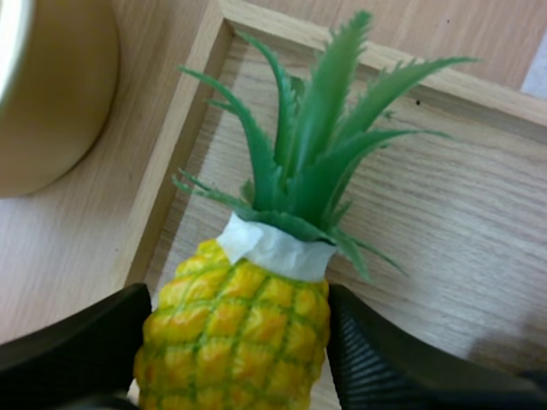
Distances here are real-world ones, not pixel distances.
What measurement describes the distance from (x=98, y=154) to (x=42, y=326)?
9.6 cm

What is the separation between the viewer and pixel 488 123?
0.400 ft

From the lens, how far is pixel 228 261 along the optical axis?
8.9 cm

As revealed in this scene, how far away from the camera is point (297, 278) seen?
0.089m

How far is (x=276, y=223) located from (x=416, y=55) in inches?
3.97

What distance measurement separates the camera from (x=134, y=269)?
13.9cm

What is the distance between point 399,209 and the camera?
0.130 meters

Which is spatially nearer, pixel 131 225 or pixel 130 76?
pixel 131 225

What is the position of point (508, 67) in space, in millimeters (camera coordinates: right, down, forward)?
(92, -56, 130)

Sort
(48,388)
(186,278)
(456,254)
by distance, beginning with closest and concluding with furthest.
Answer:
1. (48,388)
2. (186,278)
3. (456,254)

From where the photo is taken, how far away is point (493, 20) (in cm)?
13.1

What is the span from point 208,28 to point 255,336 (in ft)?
0.370

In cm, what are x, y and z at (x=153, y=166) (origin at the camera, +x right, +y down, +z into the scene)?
(-4.9, -1.7, 13.2)

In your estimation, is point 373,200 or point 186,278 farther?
point 373,200

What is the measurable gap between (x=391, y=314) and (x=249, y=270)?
75 mm

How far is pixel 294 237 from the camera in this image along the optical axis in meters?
0.088

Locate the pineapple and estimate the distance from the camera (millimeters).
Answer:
(239,334), 79 millimeters

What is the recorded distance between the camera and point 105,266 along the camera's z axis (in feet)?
0.538
